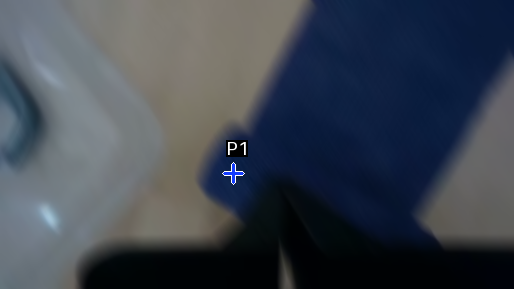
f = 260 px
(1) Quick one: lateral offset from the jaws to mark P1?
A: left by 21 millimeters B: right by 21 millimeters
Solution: A
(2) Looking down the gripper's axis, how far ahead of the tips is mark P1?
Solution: 7 millimeters
